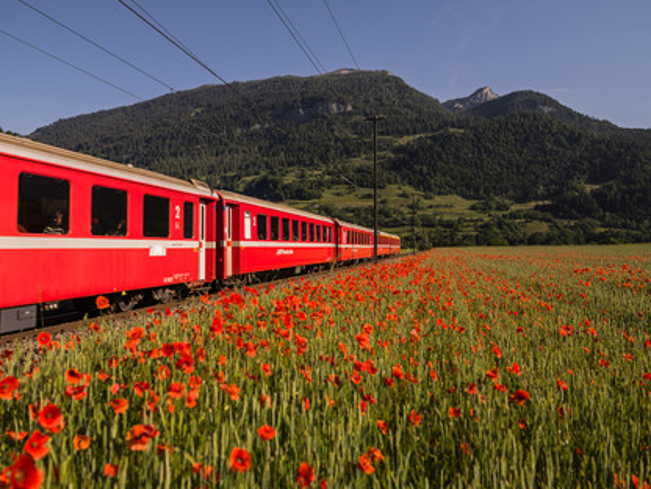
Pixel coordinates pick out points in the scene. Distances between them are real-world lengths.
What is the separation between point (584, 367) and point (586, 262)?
21.0 m

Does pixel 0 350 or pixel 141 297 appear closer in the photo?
pixel 0 350

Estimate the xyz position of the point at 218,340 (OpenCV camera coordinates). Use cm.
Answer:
(-101, 90, 437)

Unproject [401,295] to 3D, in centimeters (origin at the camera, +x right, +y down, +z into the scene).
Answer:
(135, 90, 828)

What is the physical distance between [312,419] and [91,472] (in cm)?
102

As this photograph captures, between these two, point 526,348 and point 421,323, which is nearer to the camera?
point 526,348

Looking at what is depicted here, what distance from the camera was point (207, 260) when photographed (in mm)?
13230

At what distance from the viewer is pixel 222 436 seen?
202 centimetres

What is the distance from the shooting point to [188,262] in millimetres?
11881

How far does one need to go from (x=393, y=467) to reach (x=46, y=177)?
7.21 metres

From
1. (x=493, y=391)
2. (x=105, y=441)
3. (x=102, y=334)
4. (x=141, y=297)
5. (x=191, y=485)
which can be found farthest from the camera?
(x=141, y=297)

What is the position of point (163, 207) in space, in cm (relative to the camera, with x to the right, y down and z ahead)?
(-380, -87, 1069)

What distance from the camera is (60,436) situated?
206 cm

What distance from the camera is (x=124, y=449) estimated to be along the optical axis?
2141 mm

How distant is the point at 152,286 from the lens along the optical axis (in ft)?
33.5

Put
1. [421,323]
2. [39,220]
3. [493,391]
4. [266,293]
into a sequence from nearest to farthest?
[493,391], [421,323], [39,220], [266,293]

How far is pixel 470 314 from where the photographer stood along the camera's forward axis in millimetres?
6578

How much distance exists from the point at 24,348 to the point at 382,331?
4651 millimetres

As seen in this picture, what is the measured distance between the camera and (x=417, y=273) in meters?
13.1

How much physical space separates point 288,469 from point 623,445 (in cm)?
165

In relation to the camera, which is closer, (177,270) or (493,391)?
(493,391)

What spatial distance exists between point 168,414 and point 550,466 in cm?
181

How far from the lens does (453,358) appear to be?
4.00 meters
